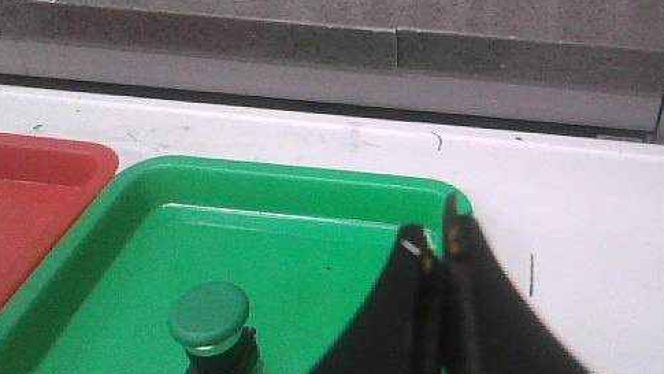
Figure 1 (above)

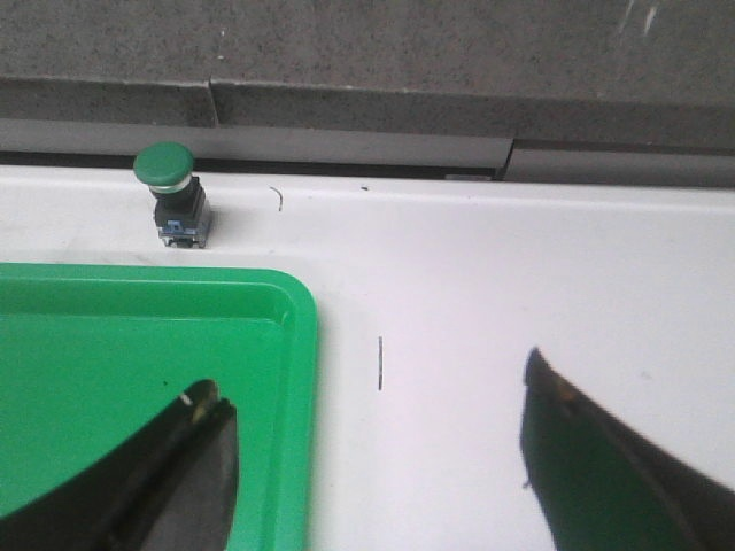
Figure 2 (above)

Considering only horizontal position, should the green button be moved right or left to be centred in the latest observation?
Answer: right
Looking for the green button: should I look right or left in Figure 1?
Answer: left
